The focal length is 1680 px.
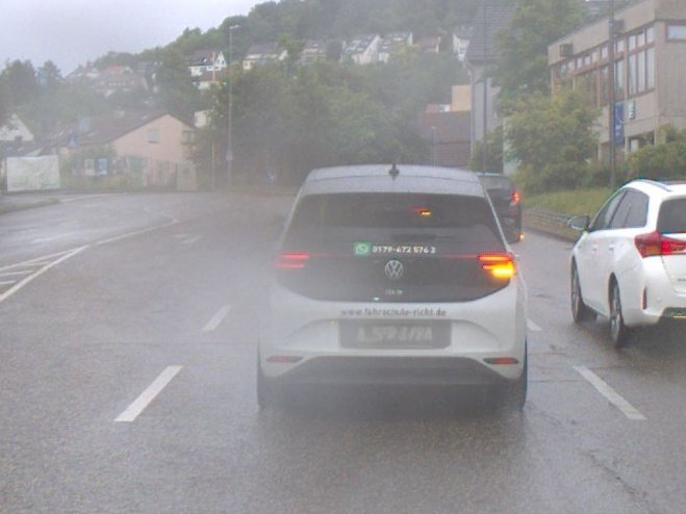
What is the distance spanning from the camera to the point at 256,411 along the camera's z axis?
1036 cm

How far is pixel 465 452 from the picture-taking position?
972 centimetres

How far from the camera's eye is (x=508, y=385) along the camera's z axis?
10.1 metres

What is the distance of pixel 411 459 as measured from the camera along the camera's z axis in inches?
366

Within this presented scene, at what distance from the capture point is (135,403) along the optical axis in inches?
434

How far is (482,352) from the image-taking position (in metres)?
10.1

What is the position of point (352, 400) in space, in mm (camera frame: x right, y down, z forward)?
(60, 817, 10147)

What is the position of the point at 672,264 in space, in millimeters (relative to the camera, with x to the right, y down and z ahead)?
(2727, 61, 13771)

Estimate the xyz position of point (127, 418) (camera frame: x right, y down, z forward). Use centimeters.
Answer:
(-134, 96, 1067)

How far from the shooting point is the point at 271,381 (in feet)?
33.7

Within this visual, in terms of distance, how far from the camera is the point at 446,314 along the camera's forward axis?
33.0ft

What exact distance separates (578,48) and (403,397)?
213 ft

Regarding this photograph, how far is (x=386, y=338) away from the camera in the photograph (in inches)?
396
